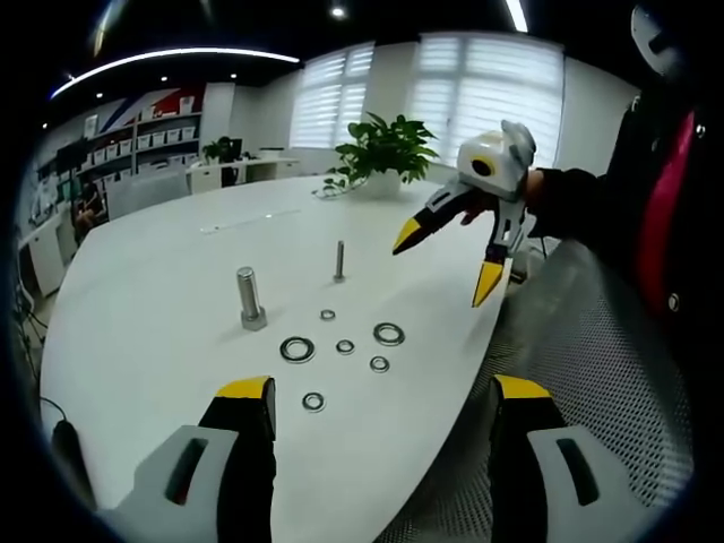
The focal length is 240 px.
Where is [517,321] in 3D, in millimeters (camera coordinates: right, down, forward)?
(196, 62, 285)

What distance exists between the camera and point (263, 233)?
1.570ft

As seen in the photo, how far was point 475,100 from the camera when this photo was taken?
1.824 m

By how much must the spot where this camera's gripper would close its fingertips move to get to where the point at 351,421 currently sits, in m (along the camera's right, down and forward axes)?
(-0.023, 0.059, 0.053)

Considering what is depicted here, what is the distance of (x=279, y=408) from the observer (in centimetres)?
16.6

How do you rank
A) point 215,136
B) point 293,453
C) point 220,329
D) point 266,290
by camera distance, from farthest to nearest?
1. point 215,136
2. point 266,290
3. point 220,329
4. point 293,453

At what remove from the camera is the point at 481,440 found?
157 mm

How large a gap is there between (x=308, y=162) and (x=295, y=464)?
13.551 ft

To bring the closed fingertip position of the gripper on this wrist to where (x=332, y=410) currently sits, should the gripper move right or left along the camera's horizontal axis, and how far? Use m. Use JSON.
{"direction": "left", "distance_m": 0.040}

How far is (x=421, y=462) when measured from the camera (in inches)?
5.57

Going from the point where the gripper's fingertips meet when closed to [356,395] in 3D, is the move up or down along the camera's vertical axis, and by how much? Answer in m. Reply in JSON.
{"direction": "down", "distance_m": 0.046}

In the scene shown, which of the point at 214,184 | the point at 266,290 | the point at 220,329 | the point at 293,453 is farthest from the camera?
the point at 214,184

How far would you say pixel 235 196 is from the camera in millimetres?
784

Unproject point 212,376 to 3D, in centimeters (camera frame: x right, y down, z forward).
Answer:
(-15.5, 9.4, 17.4)

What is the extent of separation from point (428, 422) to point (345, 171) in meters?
0.904

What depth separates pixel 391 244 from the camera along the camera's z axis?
0.509m

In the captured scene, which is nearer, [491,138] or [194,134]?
[491,138]

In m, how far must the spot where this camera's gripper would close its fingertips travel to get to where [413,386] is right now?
0.109

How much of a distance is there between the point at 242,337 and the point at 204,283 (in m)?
0.144

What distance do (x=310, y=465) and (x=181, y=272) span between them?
36.1 centimetres

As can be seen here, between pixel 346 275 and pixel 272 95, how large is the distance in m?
5.590

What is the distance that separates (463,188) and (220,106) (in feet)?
19.138

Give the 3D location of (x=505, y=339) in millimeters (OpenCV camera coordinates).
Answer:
(175, 85, 283)

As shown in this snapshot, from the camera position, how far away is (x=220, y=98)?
3.225m

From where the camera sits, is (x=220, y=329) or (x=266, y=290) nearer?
(x=220, y=329)

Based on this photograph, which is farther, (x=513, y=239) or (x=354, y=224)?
(x=354, y=224)

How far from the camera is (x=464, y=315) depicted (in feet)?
1.053
